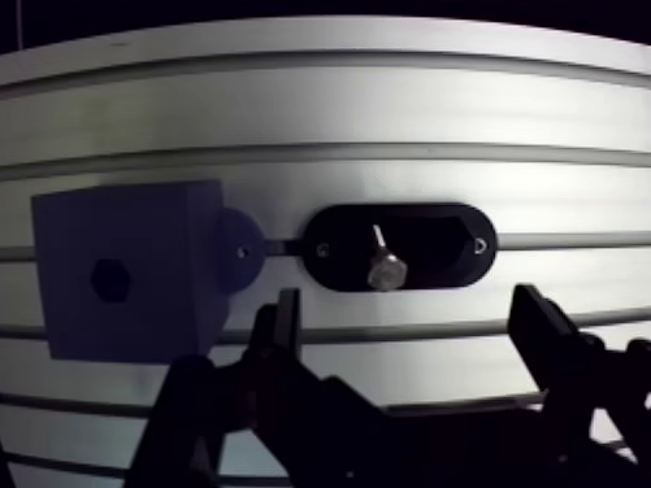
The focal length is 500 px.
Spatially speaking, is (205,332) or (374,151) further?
(374,151)

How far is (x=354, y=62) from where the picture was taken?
0.26 m

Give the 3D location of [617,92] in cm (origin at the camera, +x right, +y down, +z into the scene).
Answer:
(17.6, -9.2, 25.4)

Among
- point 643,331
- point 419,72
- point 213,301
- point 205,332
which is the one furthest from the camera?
point 643,331

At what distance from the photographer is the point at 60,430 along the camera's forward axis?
0.28 meters

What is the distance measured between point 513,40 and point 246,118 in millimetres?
155

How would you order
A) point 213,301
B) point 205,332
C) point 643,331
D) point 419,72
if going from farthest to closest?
point 643,331, point 419,72, point 213,301, point 205,332

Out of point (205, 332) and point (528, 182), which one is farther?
point (528, 182)

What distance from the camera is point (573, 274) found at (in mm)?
271

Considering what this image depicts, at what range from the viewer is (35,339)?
27.4cm

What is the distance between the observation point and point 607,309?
27.5cm

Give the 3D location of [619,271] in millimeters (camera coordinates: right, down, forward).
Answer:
(183, 17, 272)

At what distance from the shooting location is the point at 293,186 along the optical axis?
0.26 m

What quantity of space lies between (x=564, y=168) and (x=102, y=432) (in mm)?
327

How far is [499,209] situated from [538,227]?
2.7 centimetres

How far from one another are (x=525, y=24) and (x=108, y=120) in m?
0.24

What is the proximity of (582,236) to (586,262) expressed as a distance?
16 mm

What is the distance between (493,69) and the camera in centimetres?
25.6

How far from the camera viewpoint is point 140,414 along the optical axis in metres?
0.28

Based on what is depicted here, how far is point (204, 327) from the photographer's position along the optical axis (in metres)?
0.21

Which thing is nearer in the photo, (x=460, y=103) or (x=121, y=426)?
(x=460, y=103)

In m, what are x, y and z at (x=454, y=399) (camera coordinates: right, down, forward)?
(0.077, 0.093, 0.282)

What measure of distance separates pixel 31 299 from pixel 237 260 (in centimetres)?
13.8
